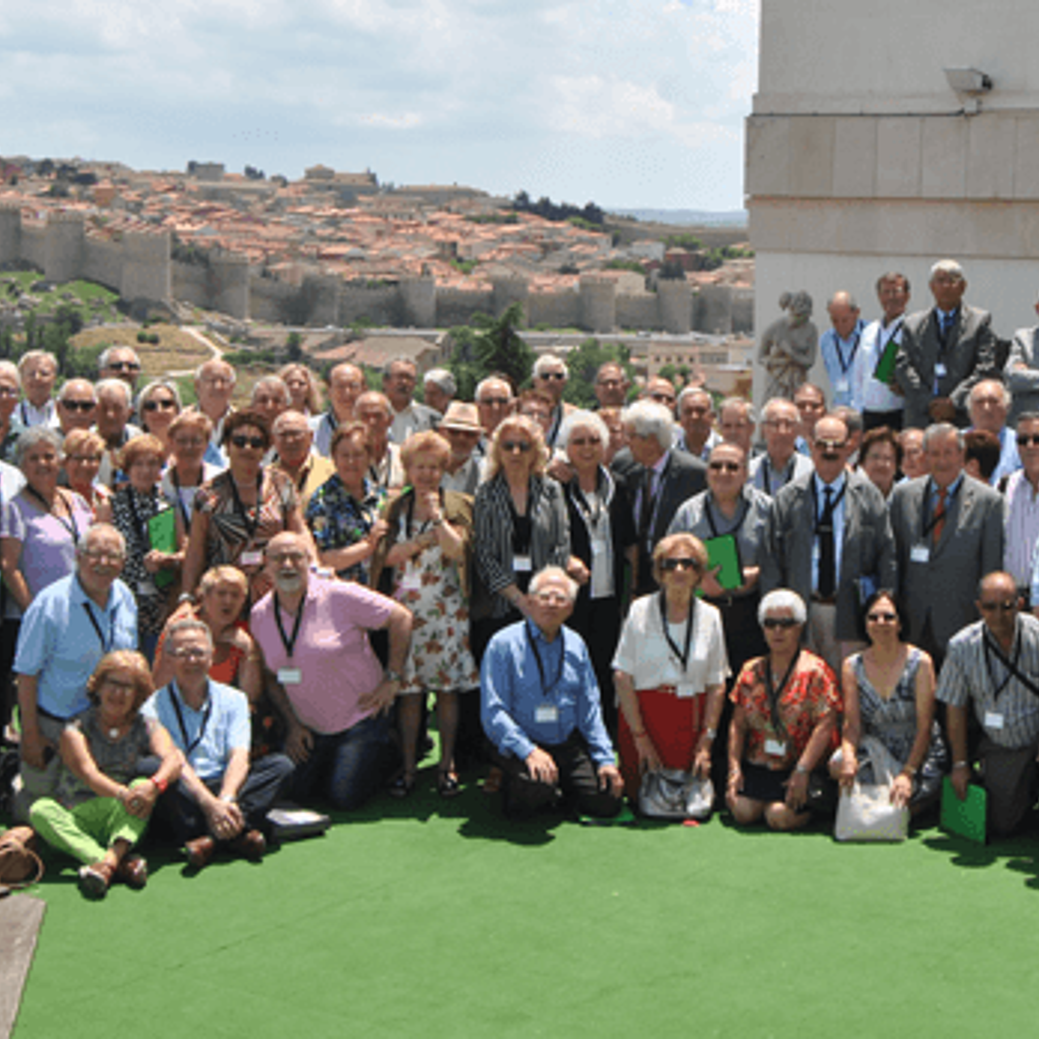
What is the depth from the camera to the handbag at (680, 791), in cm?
730.9
